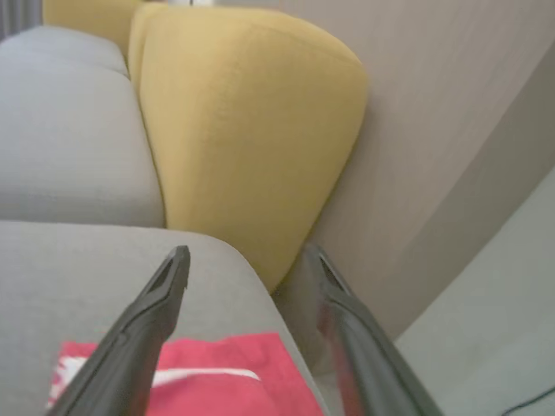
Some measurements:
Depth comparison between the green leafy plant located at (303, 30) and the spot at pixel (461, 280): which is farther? Not in this picture.
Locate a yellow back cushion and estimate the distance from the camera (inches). (242, 133), 17 inches
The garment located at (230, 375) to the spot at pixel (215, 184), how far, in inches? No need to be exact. 12 inches.
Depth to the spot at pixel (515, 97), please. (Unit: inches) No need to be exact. 15 inches.
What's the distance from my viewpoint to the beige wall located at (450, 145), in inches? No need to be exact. 17 inches.
